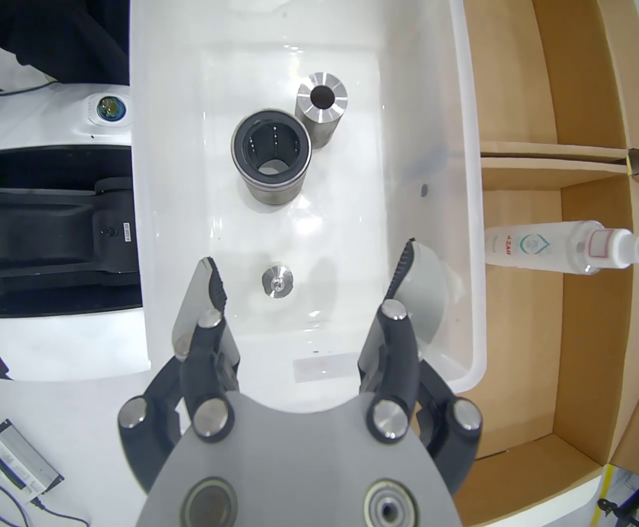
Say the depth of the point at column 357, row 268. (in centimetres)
Depth: 23.5 centimetres.
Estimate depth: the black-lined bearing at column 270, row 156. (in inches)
8.3 inches, roughly.
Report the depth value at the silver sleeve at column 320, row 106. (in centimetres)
Somewhere near 17.5 centimetres.
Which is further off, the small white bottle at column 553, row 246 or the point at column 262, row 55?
The point at column 262, row 55 is the more distant one.
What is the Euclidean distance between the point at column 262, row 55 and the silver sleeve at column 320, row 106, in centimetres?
That's roughly 9.7 centimetres.
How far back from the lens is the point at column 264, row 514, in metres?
0.042 metres or so.
